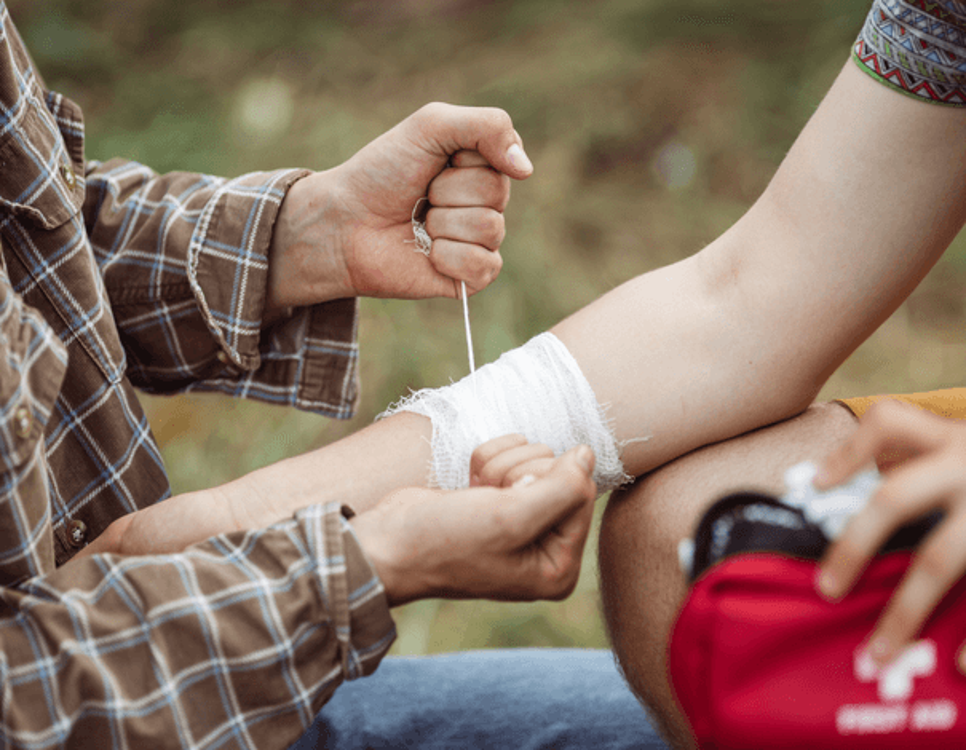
### Between the gauze wrap at (518, 407) and the shirt cuff at (240, 307), what's the distance? Answer in a sentence.
My estimate is 17.8 centimeters.

### Can you tell how far the shirt sleeve at (211, 288) is from the camera? Tell me briefly.
About 70.3 centimeters from the camera.

### Next, the distance between the shirt sleeve at (211, 288) and the spot at pixel (530, 399). Tell me briefly.
Around 19.7 centimeters.

### If I'm looking through this camera, how far away is the gauze wrap at (518, 407)? Answer in a sentence.
The depth is 62.2 centimeters.

### Distance between the spot at pixel (744, 238) and the spot at pixel (508, 465) please
Tell me briefly.
About 16.6 centimeters, straight-line.

### How far back from the spot at pixel (308, 597) is the spot at pixel (530, 399) along the optical axis? Answer in a sentence.
Depth difference is 8.2 centimeters.

### camera to the shirt cuff at (240, 307) distance pls
Answer in a sentence.
It's 70.3 centimeters away.

### Could you estimate how far the spot at pixel (508, 465) is from the camera? Answer in a sentence.
It's about 56.7 centimeters away.

